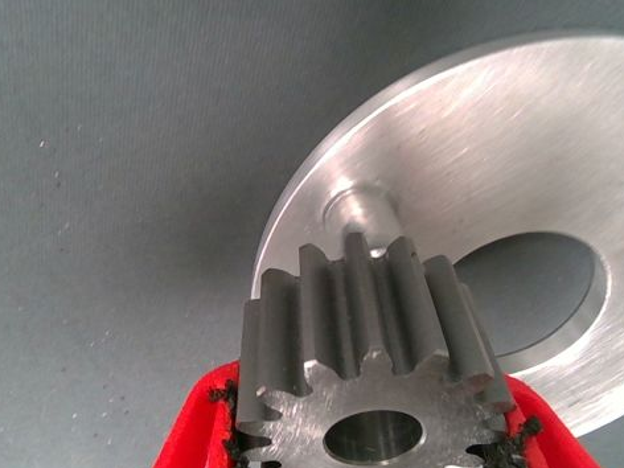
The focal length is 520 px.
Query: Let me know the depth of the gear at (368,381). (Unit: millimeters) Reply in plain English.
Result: It's about 68 millimetres away.
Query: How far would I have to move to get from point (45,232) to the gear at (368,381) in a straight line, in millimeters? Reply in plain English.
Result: roughly 85 millimetres
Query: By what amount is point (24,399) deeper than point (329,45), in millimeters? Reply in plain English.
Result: It's 44 millimetres farther away.
